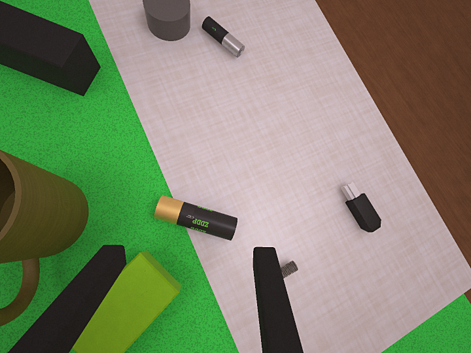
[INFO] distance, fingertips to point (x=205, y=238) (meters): 0.108
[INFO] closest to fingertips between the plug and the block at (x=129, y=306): block
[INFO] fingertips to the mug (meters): 0.095 left, 0.005 up, 0.026 forward
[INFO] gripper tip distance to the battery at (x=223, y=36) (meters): 0.236
